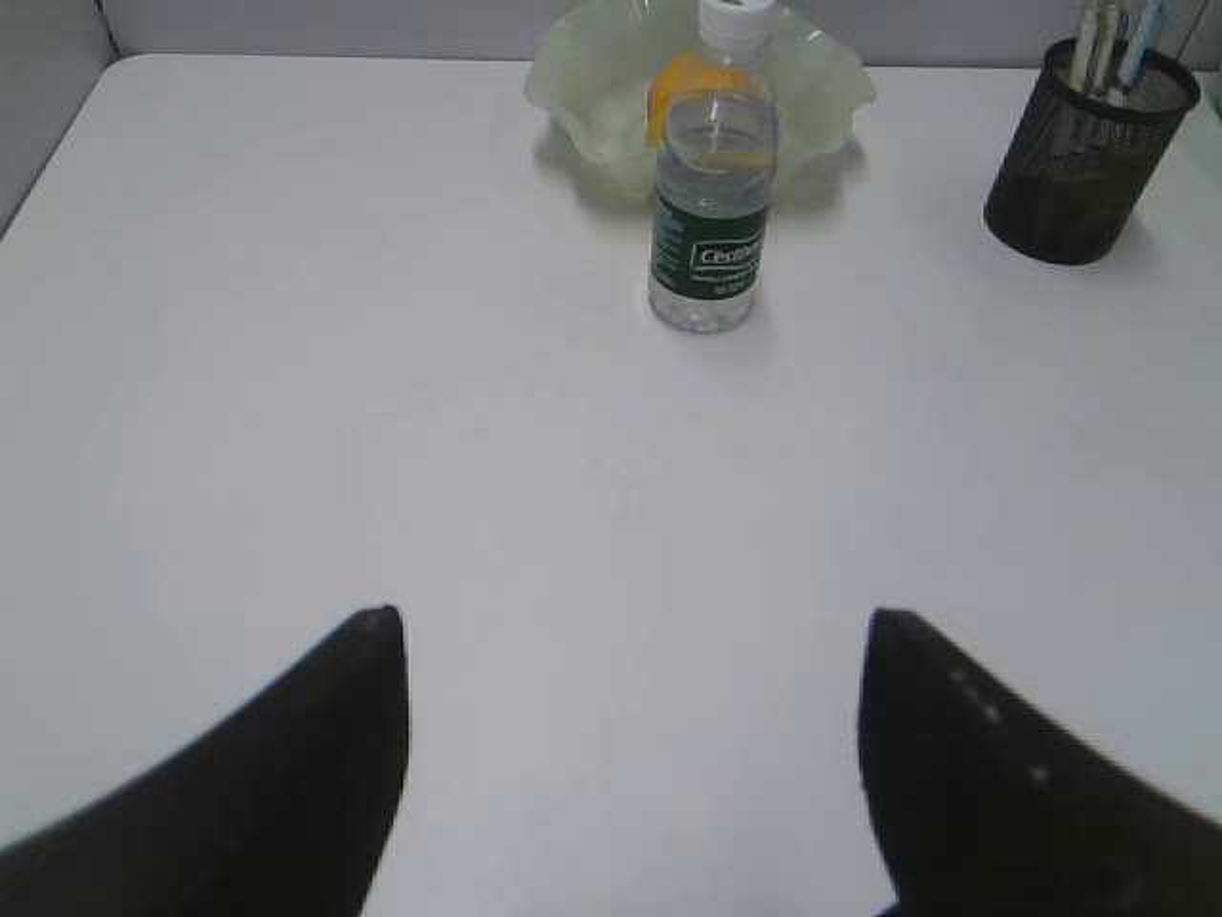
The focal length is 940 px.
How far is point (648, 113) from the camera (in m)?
0.606
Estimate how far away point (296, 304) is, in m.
0.505
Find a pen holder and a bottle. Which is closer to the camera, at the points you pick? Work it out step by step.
Pen holder: pixel (1083, 153), depth ≈ 51.4 cm
Bottle: pixel (718, 134), depth ≈ 43.1 cm
Compare the depths: 43.1 < 51.4
Answer: bottle
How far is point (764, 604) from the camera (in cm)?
39.4
